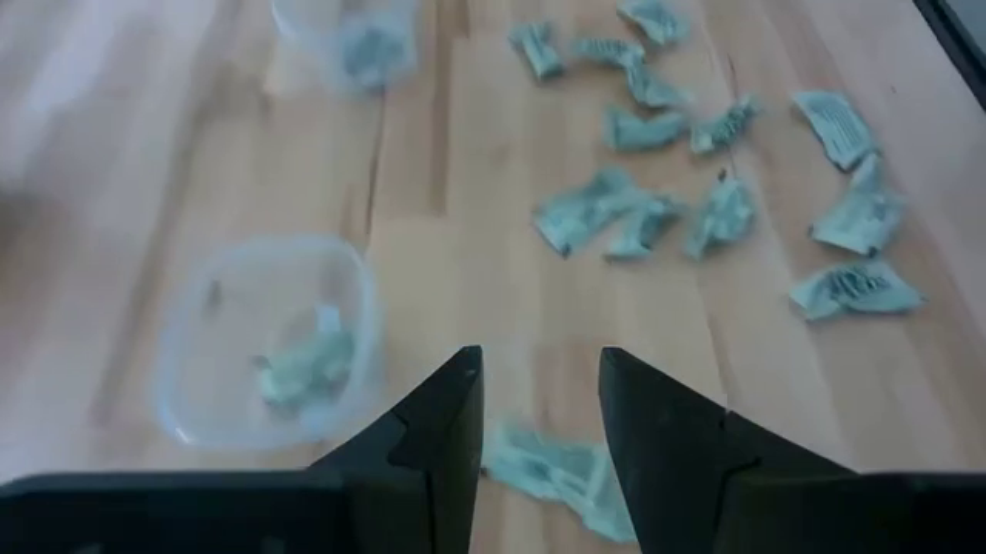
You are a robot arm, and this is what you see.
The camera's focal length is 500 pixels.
**Question:** What is the remaining forward travel for the fingers to reach the packet at [543, 462] in m? Roughly is fine.
**Answer:** 0.08 m

